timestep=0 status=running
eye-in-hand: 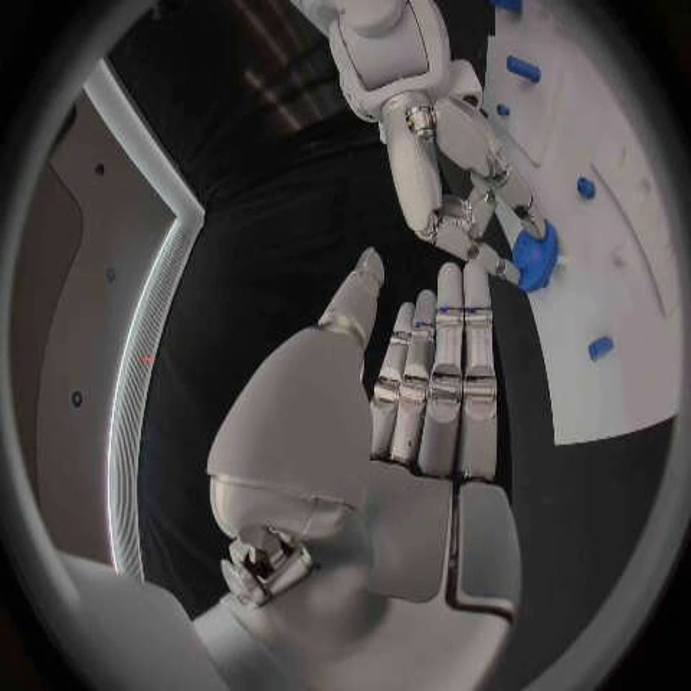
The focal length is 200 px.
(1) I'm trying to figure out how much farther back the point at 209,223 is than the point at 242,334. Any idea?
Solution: About 37.2 cm
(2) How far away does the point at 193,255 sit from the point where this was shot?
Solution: About 105.9 cm
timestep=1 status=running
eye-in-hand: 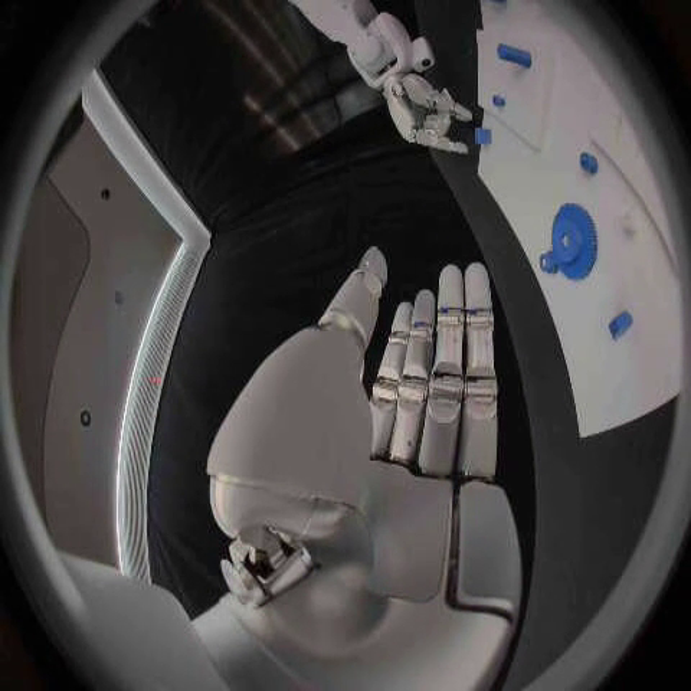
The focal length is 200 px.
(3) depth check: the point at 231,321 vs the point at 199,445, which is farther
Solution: The point at 231,321
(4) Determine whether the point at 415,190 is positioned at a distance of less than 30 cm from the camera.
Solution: No
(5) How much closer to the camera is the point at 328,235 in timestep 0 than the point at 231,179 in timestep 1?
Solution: 21.4 cm
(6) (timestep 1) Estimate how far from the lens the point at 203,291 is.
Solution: About 105.1 cm
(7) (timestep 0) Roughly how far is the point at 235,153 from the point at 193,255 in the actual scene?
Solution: About 63.7 cm
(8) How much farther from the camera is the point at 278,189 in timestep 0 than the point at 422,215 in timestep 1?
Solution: 30.5 cm
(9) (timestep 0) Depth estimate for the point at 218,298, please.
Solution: About 86.5 cm
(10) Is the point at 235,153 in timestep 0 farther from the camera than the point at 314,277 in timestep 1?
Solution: Yes
